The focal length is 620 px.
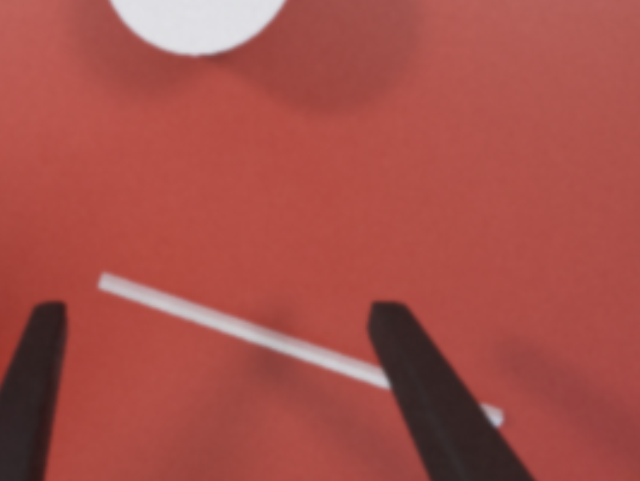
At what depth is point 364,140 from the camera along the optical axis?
4.68 inches

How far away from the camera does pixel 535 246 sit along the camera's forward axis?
12.9cm

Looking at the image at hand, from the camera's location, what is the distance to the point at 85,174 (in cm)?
11.6

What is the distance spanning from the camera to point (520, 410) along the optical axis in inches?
5.52

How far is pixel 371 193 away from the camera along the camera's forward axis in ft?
0.402
